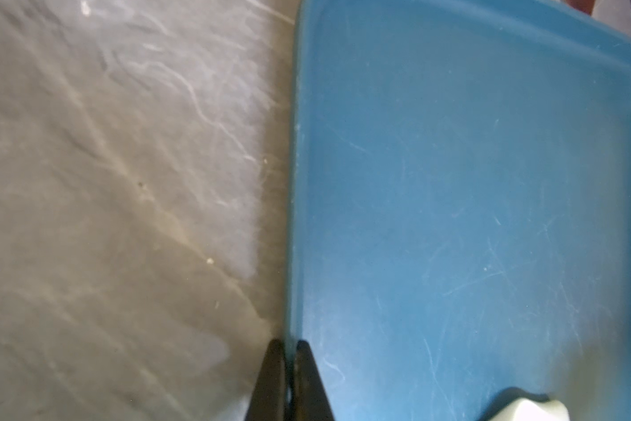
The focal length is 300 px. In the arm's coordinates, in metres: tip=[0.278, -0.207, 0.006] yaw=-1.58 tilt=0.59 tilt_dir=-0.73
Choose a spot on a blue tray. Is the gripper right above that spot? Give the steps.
Blue tray: pixel (481, 208)
Where the gripper would land: (281, 353)
Offset right in the image ≈ 0.094 m
Offset up in the image ≈ 0.040 m
Image right, in the arm's axes = (cos(yaw), sin(yaw)) = (cos(-1.58), sin(-1.58)) = (-0.009, -1.000)
Image up, in the arm's axes = (-sin(yaw), cos(yaw)) = (1.000, -0.009)
Move = offset right · image right + offset up · image up = 0.094 · (-0.009, -1.000) + 0.040 · (1.000, -0.009) = (0.039, -0.094) m
Goal = tip + move = (0.278, -0.207) + (0.039, -0.094) = (0.317, -0.301) m
Distance to move = √(0.039² + (-0.094)²) = 0.102 m
Lined up (within 0.02 m)? 0.102 ≥ 0.02, so no
